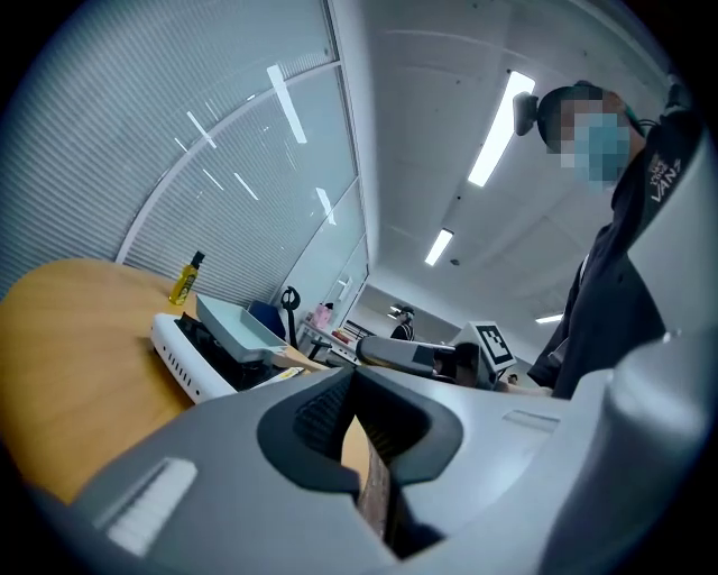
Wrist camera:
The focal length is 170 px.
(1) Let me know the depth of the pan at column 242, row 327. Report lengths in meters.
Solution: 0.423 m
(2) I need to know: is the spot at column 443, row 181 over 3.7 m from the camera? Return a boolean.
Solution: false
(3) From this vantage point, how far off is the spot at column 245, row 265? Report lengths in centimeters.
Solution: 96.0 cm
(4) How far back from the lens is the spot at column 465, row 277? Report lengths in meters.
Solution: 3.761 m
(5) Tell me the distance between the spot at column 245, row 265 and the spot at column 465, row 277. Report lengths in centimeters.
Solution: 436.2 cm
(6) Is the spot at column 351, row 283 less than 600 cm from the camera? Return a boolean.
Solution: true
